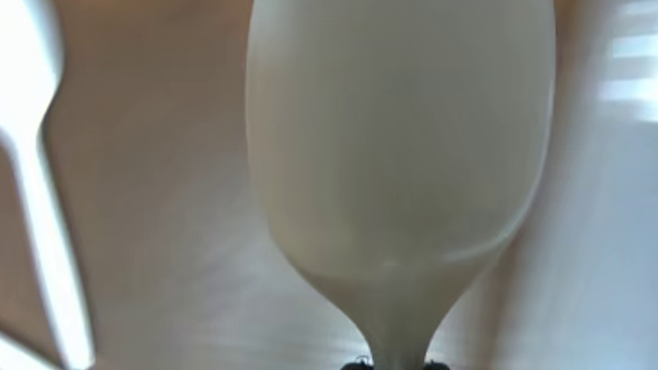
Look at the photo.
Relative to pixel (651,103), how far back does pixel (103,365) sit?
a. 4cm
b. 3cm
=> a
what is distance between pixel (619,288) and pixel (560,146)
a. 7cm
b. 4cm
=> a
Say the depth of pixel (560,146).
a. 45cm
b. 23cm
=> b
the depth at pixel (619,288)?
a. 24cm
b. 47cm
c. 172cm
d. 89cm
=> a
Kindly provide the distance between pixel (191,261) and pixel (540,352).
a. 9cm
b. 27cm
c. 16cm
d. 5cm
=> c
